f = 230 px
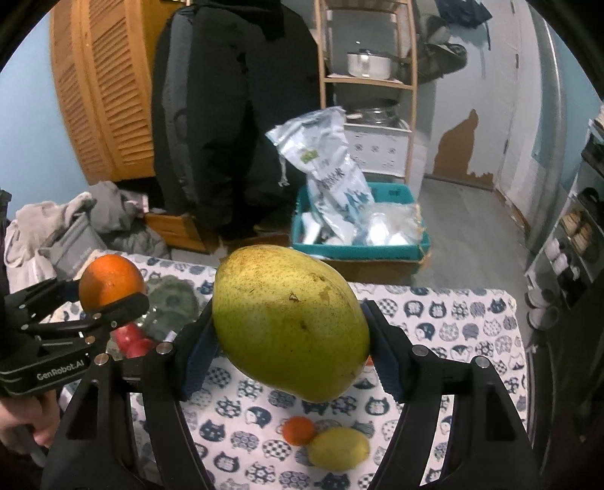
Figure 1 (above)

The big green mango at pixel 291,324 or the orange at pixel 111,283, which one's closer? the big green mango
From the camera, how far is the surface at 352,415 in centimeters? 27.3 cm
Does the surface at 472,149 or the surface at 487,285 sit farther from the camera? the surface at 472,149
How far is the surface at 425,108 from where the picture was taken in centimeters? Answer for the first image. 76.7 cm
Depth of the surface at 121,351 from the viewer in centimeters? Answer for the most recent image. 32.7 cm
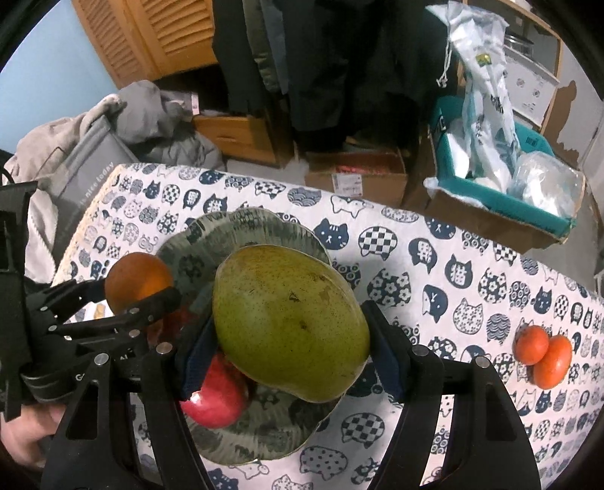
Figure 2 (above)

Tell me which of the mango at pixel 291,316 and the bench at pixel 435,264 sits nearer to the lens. the mango
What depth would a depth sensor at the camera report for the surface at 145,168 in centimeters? 36.7 cm
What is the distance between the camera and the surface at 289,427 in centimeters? 16.3 cm
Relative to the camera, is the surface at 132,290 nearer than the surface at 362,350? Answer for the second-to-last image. no
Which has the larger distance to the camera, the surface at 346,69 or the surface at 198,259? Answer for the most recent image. the surface at 346,69
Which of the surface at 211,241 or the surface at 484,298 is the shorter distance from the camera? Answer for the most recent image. the surface at 484,298
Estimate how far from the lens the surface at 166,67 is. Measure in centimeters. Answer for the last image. 51.5 cm
